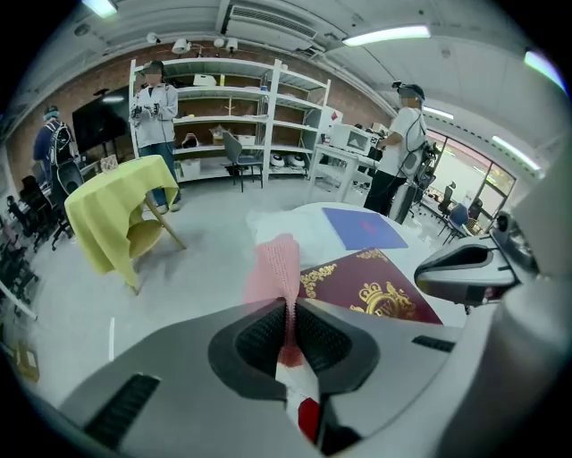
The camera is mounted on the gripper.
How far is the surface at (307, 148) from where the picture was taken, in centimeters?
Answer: It's 248.9 cm away.
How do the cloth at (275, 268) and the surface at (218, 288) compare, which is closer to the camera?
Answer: The cloth at (275, 268) sits closer.
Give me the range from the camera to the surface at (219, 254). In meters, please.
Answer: I'd say 0.978 m.
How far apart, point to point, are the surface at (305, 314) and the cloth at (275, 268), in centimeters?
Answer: Somewhere around 4.2 cm.
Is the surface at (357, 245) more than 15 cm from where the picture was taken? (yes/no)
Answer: Yes.
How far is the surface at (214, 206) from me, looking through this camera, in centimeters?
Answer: Looks like 146.3 cm.
